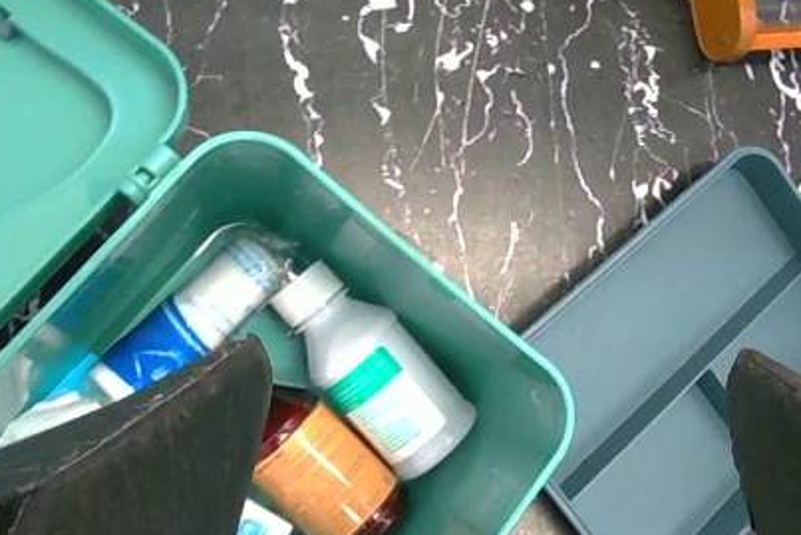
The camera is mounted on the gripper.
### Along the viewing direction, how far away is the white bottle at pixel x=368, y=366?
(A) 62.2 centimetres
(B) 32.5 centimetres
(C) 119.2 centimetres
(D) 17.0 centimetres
B

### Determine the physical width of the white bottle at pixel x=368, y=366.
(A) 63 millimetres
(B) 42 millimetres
B

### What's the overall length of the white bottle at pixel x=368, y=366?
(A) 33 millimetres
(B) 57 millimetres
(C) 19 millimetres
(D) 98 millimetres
D

